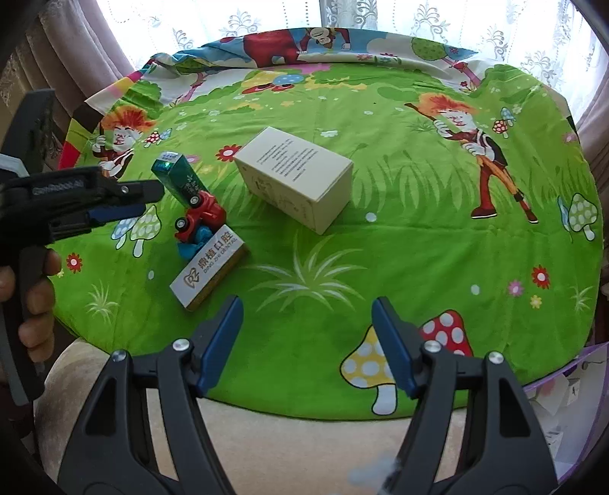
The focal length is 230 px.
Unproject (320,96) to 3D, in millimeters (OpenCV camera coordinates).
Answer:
(19, -218, 314)

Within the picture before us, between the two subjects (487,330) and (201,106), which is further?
(201,106)

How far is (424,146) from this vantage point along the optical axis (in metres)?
0.247

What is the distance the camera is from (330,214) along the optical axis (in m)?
0.195

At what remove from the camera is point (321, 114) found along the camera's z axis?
0.946ft

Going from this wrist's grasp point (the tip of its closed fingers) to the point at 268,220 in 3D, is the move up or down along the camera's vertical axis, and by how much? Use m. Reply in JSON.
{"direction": "up", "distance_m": 0.053}

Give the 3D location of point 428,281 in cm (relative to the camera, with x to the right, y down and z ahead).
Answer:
(10.2, 3.7, 17.8)

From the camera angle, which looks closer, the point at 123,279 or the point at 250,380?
the point at 250,380

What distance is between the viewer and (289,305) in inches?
7.21

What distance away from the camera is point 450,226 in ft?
0.648

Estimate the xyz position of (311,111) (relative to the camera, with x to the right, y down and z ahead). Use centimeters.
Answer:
(0.4, -17.6, 29.4)

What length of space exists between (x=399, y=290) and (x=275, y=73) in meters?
0.427

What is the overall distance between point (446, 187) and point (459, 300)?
121mm

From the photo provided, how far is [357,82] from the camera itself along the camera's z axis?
331 mm

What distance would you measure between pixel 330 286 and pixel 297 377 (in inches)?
3.09

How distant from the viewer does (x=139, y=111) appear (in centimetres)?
34.1

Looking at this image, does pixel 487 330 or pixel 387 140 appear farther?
pixel 387 140

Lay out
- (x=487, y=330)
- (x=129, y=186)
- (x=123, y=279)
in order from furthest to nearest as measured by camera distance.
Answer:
(x=123, y=279), (x=487, y=330), (x=129, y=186)

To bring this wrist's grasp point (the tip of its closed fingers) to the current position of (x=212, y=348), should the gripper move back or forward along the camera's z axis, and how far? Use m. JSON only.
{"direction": "back", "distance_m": 0.055}

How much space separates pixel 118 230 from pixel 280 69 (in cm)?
40.8

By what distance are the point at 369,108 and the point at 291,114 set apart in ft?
0.364

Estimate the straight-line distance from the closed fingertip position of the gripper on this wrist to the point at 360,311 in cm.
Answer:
6.5

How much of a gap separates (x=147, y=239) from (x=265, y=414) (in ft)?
0.723

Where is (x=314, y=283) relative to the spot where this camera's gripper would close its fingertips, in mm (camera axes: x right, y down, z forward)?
(4, 0, 60)

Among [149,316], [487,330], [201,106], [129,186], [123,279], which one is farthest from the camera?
[201,106]

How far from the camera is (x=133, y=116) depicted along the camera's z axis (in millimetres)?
331

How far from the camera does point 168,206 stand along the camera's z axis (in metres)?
0.242
